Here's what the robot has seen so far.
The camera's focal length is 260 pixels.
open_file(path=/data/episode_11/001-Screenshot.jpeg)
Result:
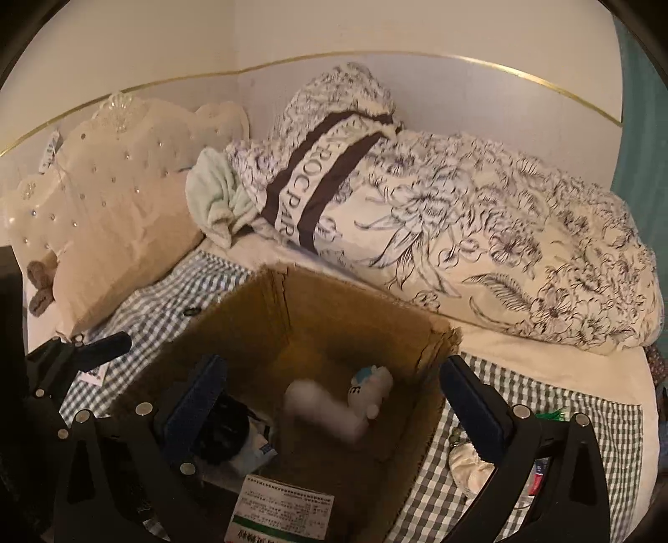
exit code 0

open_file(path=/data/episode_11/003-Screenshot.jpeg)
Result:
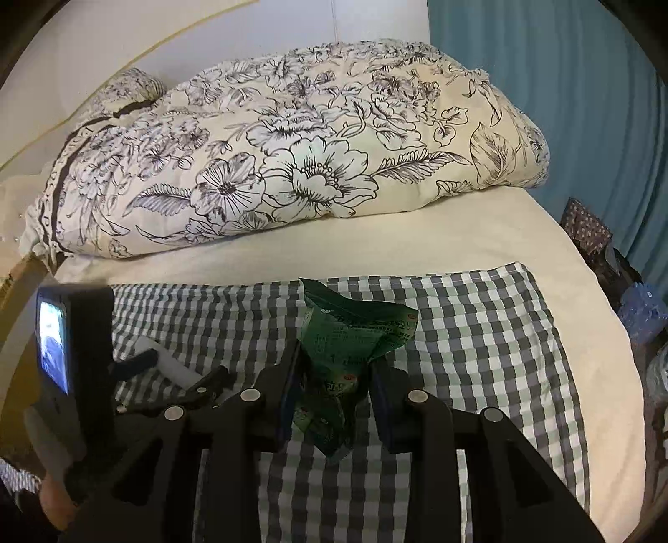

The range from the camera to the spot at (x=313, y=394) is 10.8 cm.
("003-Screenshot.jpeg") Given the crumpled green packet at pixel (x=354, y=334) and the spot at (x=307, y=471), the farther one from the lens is the spot at (x=307, y=471).
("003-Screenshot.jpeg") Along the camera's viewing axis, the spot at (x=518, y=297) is 18.1 cm out.
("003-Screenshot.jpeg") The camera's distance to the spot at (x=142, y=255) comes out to 35.3 cm.
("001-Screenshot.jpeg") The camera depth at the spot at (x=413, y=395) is 30.3 cm.
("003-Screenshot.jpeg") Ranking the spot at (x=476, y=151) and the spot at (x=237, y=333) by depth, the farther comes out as the spot at (x=476, y=151).
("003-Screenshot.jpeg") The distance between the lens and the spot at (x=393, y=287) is 22.0 cm.
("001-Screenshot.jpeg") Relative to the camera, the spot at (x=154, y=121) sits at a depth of 84.7 cm.
